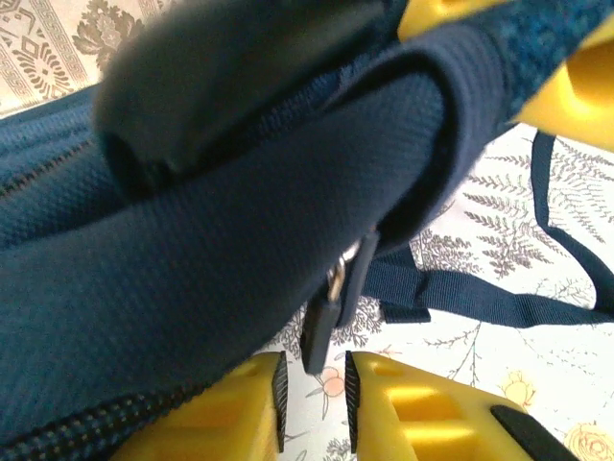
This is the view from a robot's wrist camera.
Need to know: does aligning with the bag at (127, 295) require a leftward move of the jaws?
Yes
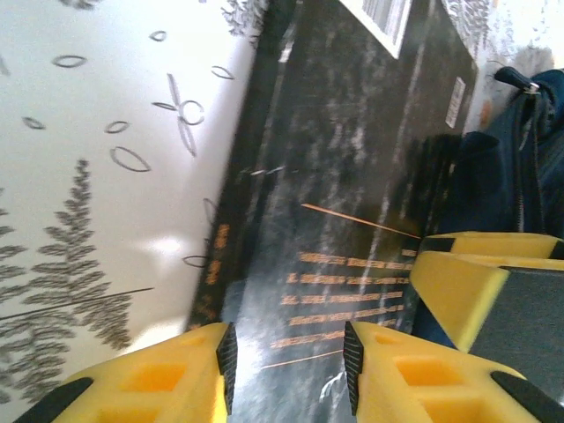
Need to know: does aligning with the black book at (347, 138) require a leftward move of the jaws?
No
